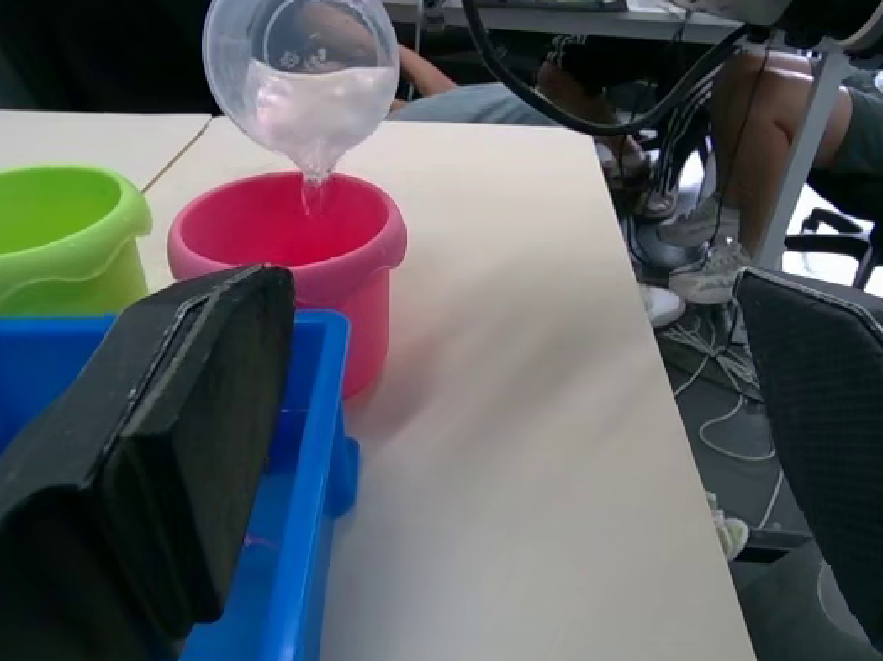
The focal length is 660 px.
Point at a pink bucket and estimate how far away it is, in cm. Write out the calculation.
Position in the image: (288, 248)
Edges: (215, 189), (387, 309)
Size in the image = sqrt((387 - 215)^2 + (309 - 189)^2) = 210 px
Real size ≈ 10.8 cm
Depth = focal length * real size / size in the image = 660 * 10.8 / 210 = 33.9 cm
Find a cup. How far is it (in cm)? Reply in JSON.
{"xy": [301, 63], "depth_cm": 33.9}
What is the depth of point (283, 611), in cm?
17.6
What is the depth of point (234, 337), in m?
0.072
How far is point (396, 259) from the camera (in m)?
0.320
